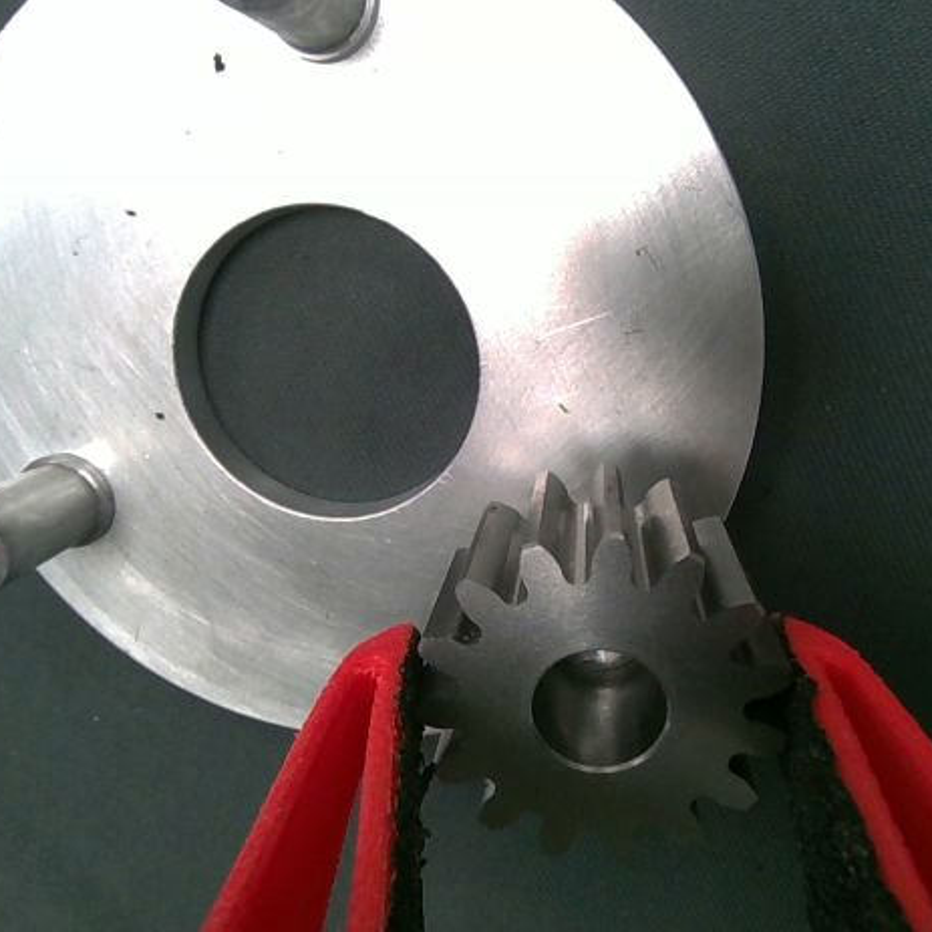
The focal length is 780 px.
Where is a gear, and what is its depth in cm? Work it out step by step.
Location: (602, 645)
Endpoints: (430, 680), (776, 628)
Apparent size = sqrt((776 - 430)^2 + (680 - 628)^2) = 350 px
Actual size: about 3.9 cm
Depth = focal length * actual size / apparent size = 780 * 3.9 / 350 = 8.7 cm
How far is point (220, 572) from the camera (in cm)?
13.8
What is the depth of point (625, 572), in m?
0.081
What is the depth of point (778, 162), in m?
0.116
